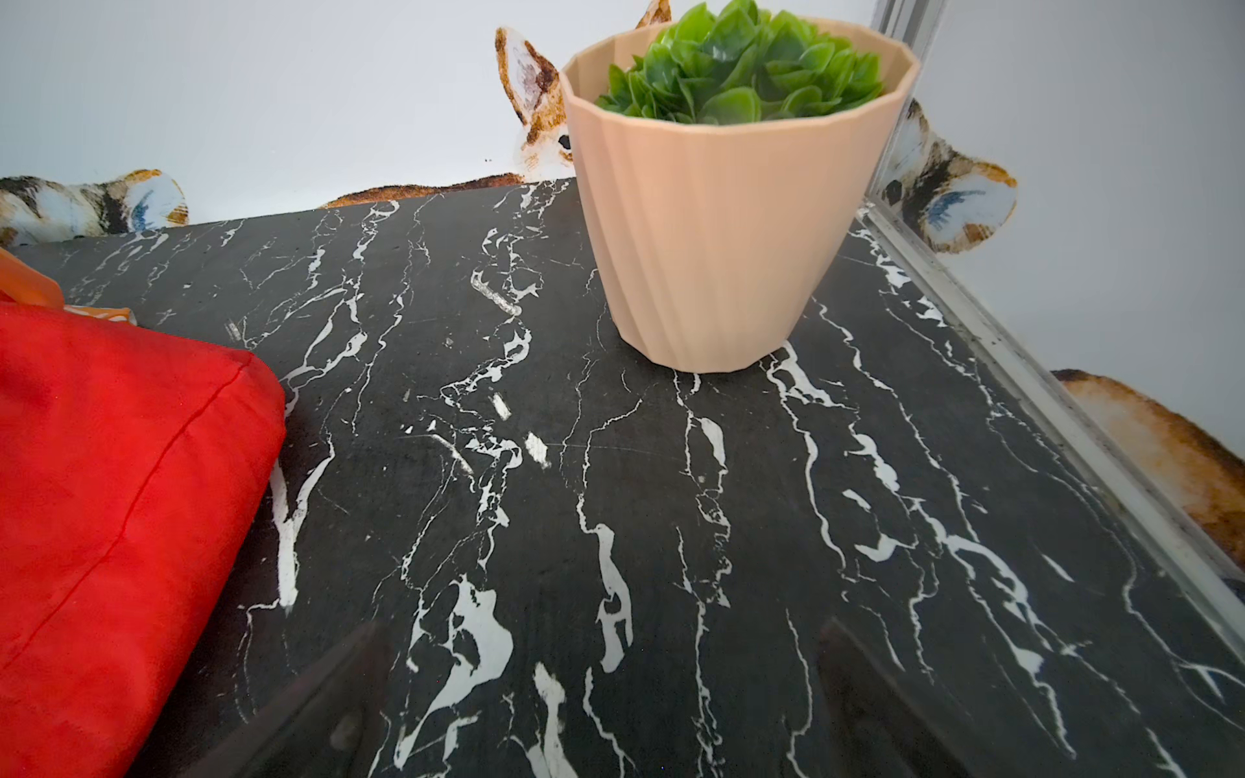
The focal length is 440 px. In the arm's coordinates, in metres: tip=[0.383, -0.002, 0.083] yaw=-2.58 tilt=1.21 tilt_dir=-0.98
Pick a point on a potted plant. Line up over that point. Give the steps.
Potted plant: pixel (735, 202)
Spot straight below the gripper: (623, 706)
Gap right in the picture ≈ 0.046 m
Gap up in the picture ≈ 0.121 m
Picture right, in the arm's axes = (cos(yaw), sin(yaw)) = (cos(-2.58), sin(-2.58)) = (-0.846, -0.533)
Picture up, in the arm's axes = (-sin(yaw), cos(yaw)) = (0.533, -0.846)
Move = gap right × picture right + gap up × picture up = 0.046 × (-0.846, -0.533) + 0.121 × (0.533, -0.846) = (0.026, -0.127) m
Goal = tip + move = (0.383, -0.002) + (0.026, -0.127) = (0.409, -0.129) m
Length of the move = √(0.026² + (-0.127)²) = 0.130 m
Already lined up (within 0.02 m)? 0.130 ≥ 0.02, so no
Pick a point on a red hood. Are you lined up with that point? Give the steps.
Red hood: pixel (102, 506)
Spot straight below the gripper: (623, 706)
Gap right in the picture ≈ -0.181 m
Gap up in the picture ≈ 0.048 m
Picture right, in the arm's axes = (cos(yaw), sin(yaw)) = (cos(-2.58), sin(-2.58)) = (-0.846, -0.533)
Picture up, in the arm's axes = (-sin(yaw), cos(yaw)) = (0.533, -0.846)
Move = gap right × picture right + gap up × picture up = -0.181 × (-0.846, -0.533) + 0.048 × (0.533, -0.846) = (0.179, 0.056) m
Goal = tip + move = (0.383, -0.002) + (0.179, 0.056) = (0.562, 0.054) m
Length of the move = √(0.179² + 0.056²) = 0.188 m
Lined up (within 0.02 m)? 0.188 ≥ 0.02, so no
